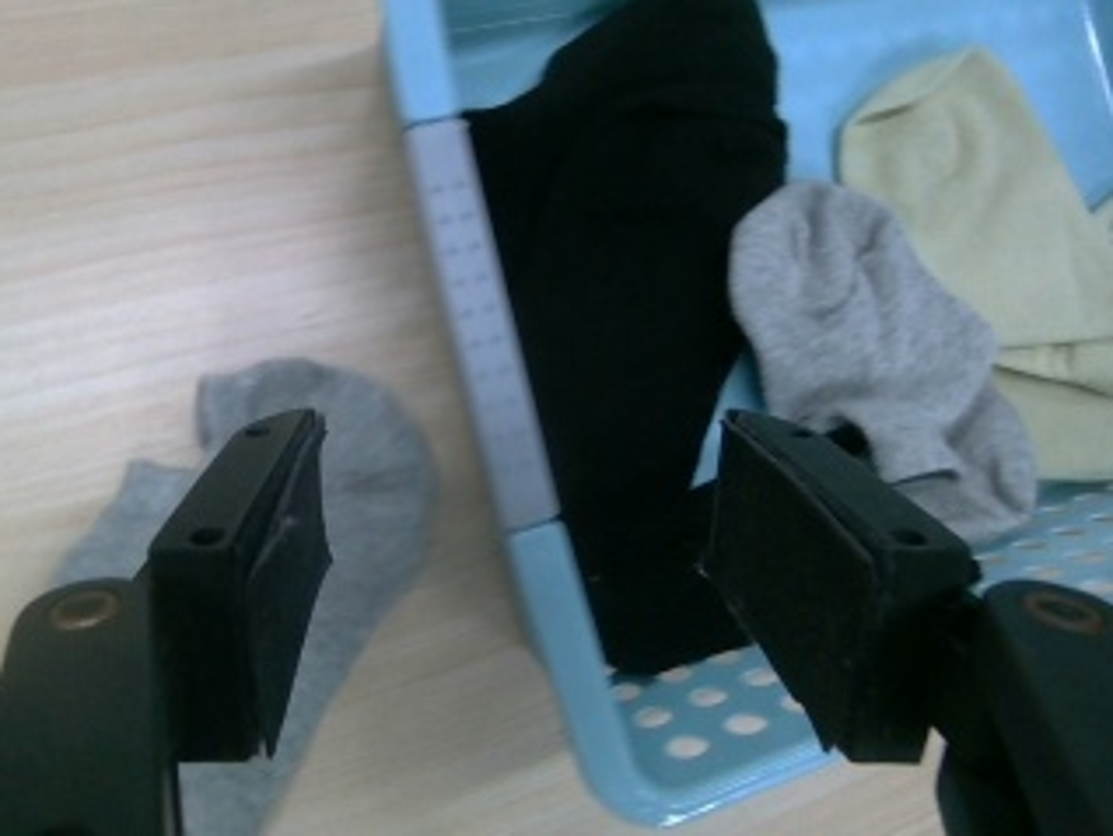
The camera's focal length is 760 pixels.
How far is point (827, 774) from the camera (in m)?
0.253
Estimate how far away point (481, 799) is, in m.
0.227
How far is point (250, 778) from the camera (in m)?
0.209
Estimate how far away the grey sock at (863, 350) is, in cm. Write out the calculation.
Physical span ~ 12.2 cm
Endpoints: (749, 219), (1013, 523)
Apparent span = sqrt((1013 - 749)**2 + (523 - 219)**2) = 403 px
Depth = focal length * physical span / apparent span = 760 * 12.2 / 403 = 23.0 cm
